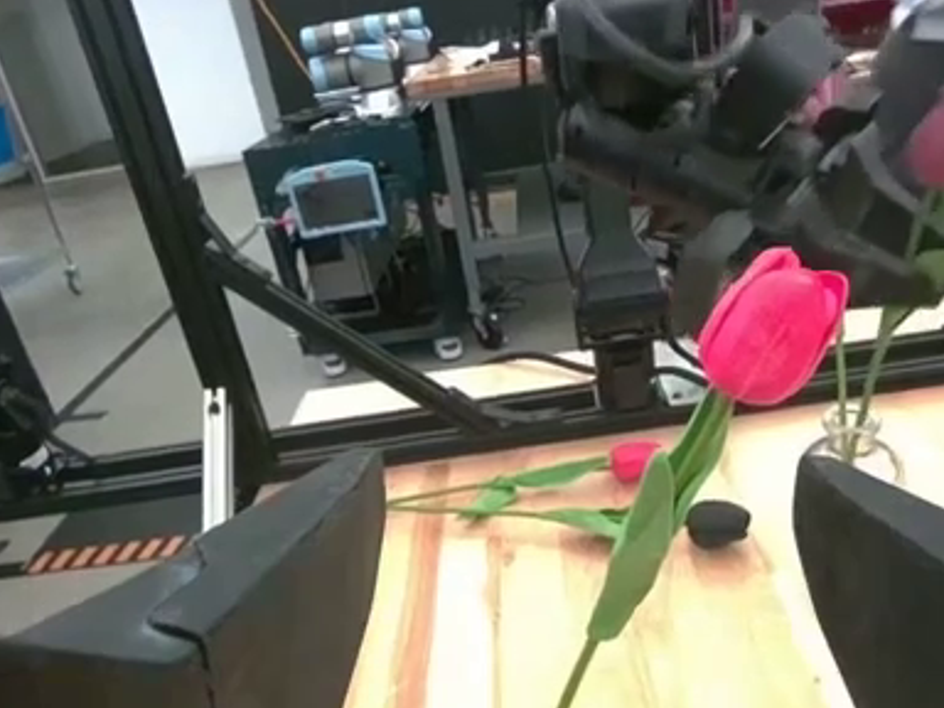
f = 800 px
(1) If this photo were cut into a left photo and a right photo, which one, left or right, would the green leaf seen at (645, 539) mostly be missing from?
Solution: left
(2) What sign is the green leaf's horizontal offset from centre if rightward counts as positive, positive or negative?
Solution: positive
